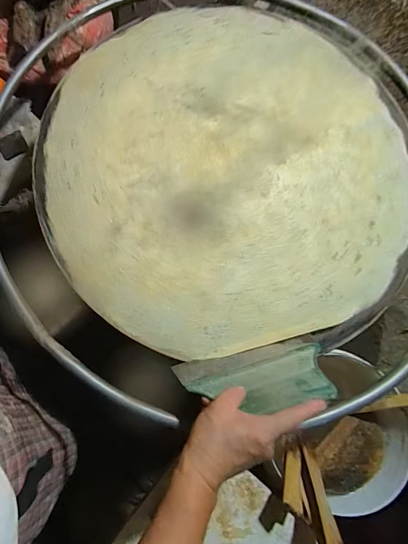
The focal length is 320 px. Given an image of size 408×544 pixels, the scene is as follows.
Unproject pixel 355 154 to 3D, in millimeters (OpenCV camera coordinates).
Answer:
(243, -206, 608)

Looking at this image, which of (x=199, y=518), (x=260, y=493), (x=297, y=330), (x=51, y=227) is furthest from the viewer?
(x=260, y=493)

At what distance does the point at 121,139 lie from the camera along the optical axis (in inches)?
20.05

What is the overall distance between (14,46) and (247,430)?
889mm

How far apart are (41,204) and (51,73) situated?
446mm

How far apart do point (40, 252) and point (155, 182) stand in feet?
2.887

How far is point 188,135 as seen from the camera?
540mm

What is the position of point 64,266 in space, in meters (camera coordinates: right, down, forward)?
(-0.216, -0.011, 0.457)

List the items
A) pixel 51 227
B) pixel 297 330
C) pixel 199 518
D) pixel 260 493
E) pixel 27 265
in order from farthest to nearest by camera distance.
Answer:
1. pixel 27 265
2. pixel 260 493
3. pixel 297 330
4. pixel 51 227
5. pixel 199 518

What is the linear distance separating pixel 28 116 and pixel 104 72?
11.79 inches

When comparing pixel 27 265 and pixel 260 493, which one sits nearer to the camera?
pixel 260 493

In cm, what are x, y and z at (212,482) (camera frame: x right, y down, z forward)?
(0.2, 20.8, 34.1)

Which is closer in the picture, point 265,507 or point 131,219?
point 131,219

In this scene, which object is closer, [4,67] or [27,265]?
[4,67]

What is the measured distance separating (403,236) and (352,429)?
0.421m

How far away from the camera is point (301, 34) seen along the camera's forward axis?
2.071 ft

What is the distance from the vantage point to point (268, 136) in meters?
0.571

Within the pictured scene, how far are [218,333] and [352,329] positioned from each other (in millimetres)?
205

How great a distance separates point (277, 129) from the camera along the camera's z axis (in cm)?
57.7

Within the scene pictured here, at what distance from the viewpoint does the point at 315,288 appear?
0.544 m

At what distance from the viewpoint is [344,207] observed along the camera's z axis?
0.583m

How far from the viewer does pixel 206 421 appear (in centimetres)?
36.5

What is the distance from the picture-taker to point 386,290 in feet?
1.869
